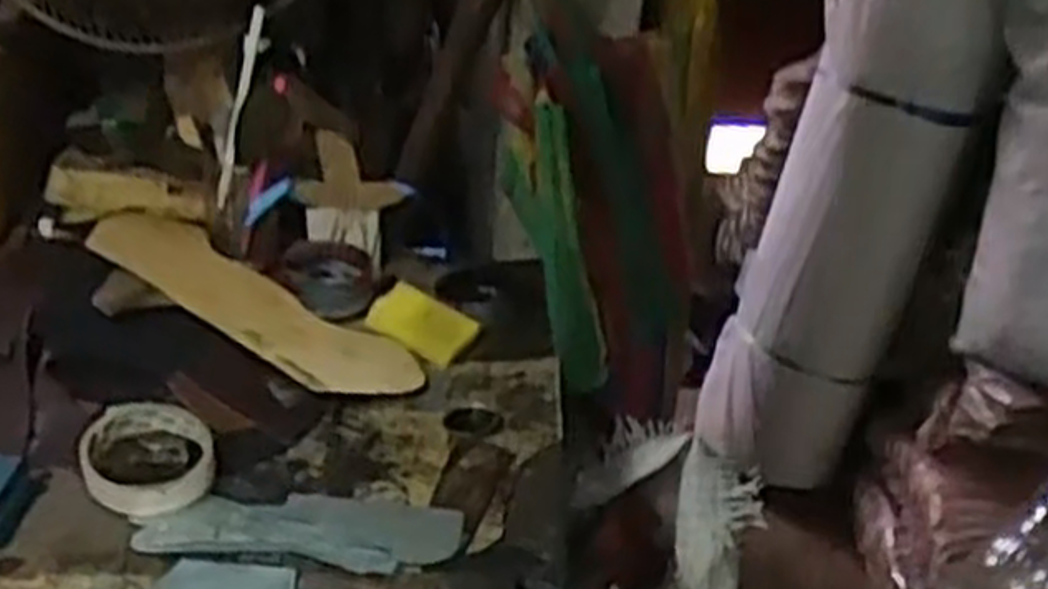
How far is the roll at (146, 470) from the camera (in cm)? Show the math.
Endpoints: (78, 462), (216, 462)
Actual size ~ 9.6 cm
Apparent size = 216 - 78 = 138 px
Focal length ~ 1230 px
Distance = focal length * actual size / apparent size = 1230 * 9.6 / 138 = 85.6 cm
